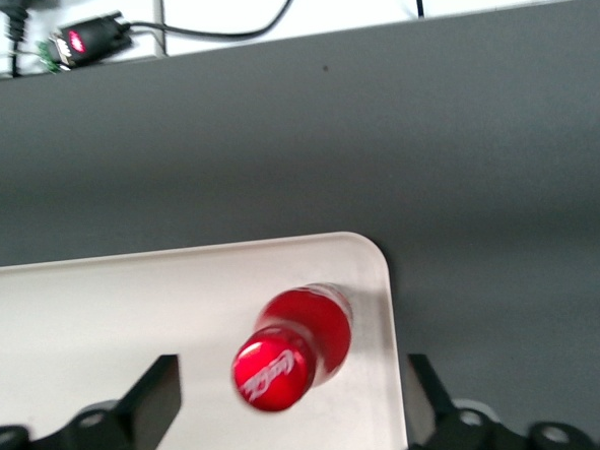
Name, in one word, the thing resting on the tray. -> Bottle
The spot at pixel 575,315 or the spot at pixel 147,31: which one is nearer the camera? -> the spot at pixel 575,315
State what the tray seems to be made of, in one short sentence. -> The tray seems to be made of plastic.
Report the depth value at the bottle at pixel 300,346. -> ~14.2 cm
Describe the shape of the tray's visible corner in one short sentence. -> The tray's visible corner is rounded.
